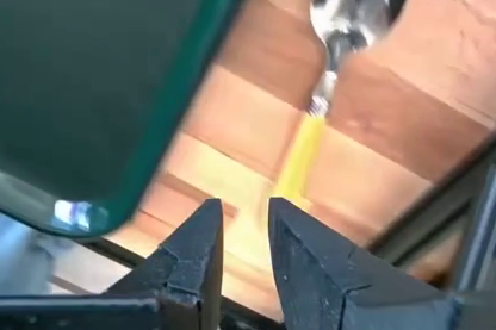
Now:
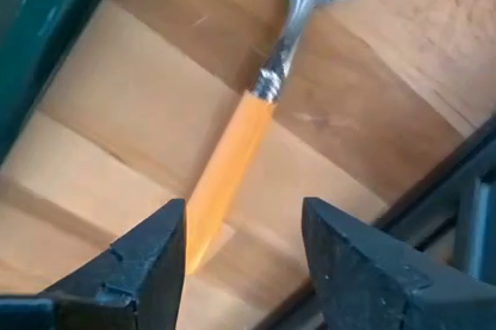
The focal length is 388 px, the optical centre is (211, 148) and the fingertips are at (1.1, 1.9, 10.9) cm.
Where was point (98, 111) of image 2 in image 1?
[210, 126]
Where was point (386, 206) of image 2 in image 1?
[431, 184]
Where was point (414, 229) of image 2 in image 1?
[448, 204]
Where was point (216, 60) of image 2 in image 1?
[285, 92]
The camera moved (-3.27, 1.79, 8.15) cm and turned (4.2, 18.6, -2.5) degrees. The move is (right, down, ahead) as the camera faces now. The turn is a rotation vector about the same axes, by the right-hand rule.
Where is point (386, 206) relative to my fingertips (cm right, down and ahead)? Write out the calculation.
In image 1: (431, 184)
Lens distortion: small
Without the rotation = (431, 184) rotated by (-4.2, -18.6, 2.5) degrees = (285, 213)
Disparity in x = 285 - 386 = -101 px
Pixels from centre = 285 - 211 = 74 px
Depth = (focal length * move right - pixels from centre * move ahead) / disparity = (388 * (-3.27) - 74 * 8.15) / (-101) = (-1268.76 - 603.1) / (-101) = -1871.86 / (-101) = 18.5 cm
Right of the camera = (x - centre x) * depth / focal length = (386 - 211) * 18.5 / 388 = 8.3 cm
Down from the camera = (y - centre y) * depth / focal length = (206 - 148) * 18.5 / 388 = 2.8 cm
Offset = (right, down, depth) - fingertips = (8.3, 2.8, 18.5) - (1.1, 1.9, 10.9) = (7.2, 0.9, 7.6) cm
Would the fingertips close on that exact spot? no
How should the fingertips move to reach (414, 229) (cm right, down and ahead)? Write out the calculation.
In image 1: (448, 204)
Lens distortion: small
Without the rotation = (448, 204) rotated by (-4.2, -18.6, 2.5) degrees = (298, 231)
Disparity in x = 298 - 414 = -116 px
Pixels from centre = 298 - 211 = 87 px
Depth = (focal length * move right - pixels from centre * move ahead) / disparity = (388 * (-3.27) - 87 * 8.15) / (-116) = (-1268.76 - 709.05) / (-116) = -1977.81 / (-116) = 17.1 cm
Right of the camera = (x - centre x) * depth / focal length = (414 - 211) * 17.1 / 388 = 8.9 cm
Down from the camera = (y - centre y) * depth / focal length = (229 - 148) * 17.1 / 388 = 3.6 cm
Offset = (right, down, depth) - fingertips = (8.9, 3.6, 17.1) - (1.1, 1.9, 10.9) = (7.8, 1.7, 6.2) cm
Would the fingertips close on that exact spot? no
